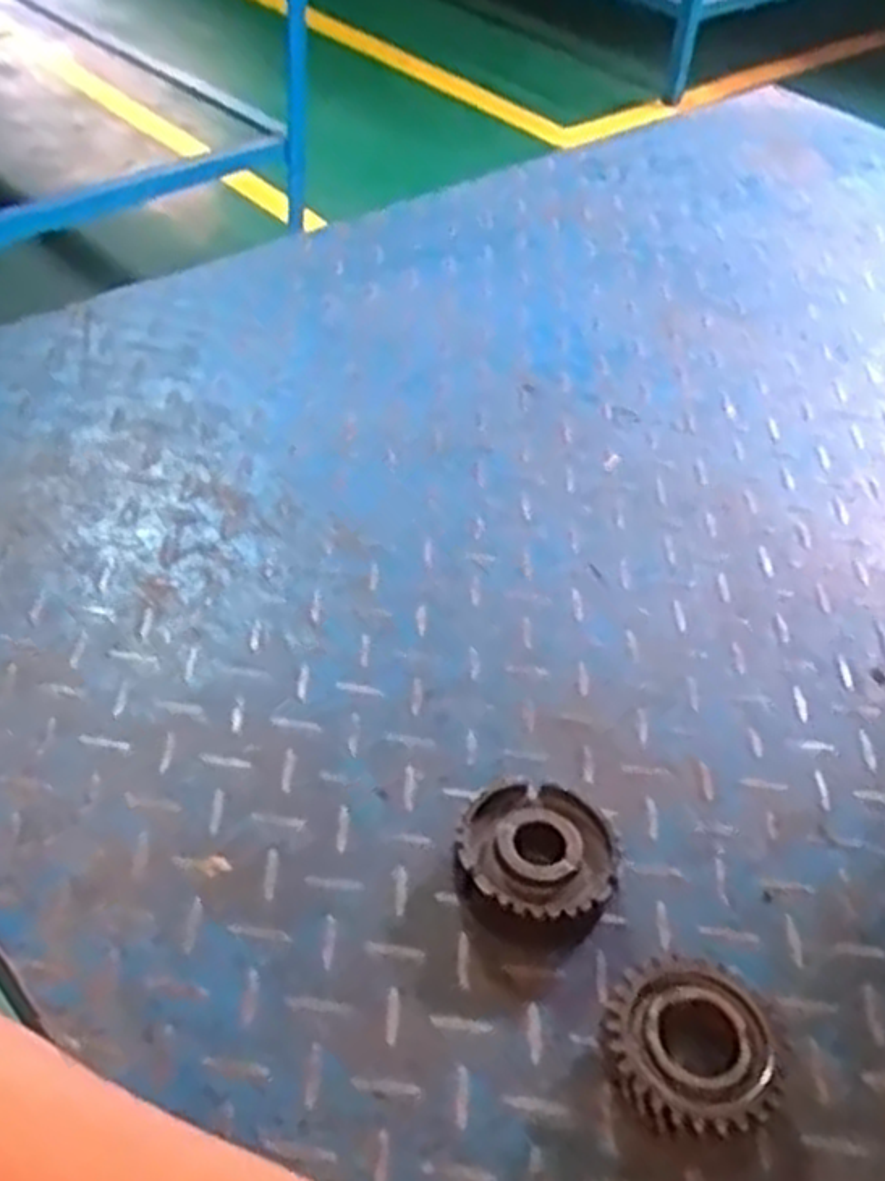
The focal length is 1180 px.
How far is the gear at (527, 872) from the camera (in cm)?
51.1
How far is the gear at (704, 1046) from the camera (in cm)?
44.3
